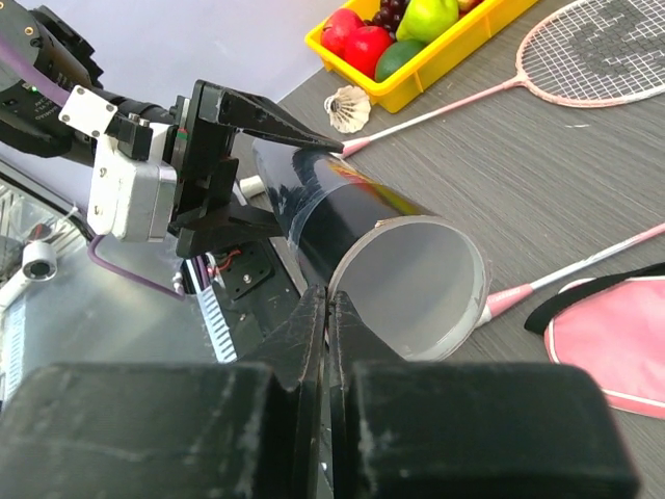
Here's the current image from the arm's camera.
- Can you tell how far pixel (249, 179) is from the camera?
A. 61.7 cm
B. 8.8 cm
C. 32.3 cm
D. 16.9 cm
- A. 61.7 cm
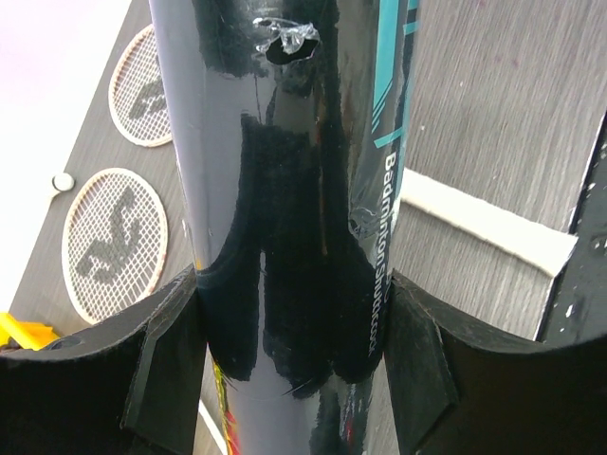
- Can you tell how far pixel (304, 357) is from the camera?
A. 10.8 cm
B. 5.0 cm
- A. 10.8 cm
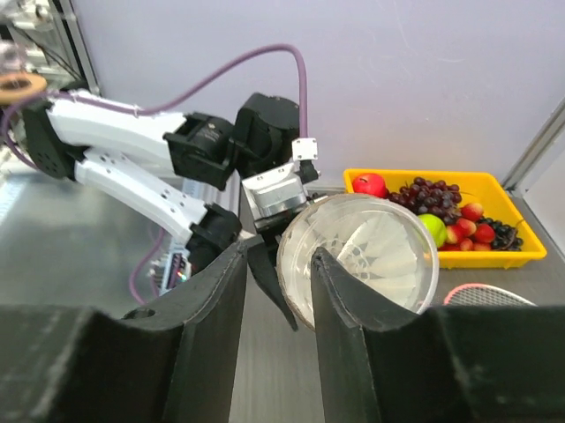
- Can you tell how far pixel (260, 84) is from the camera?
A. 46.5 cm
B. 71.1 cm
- B. 71.1 cm
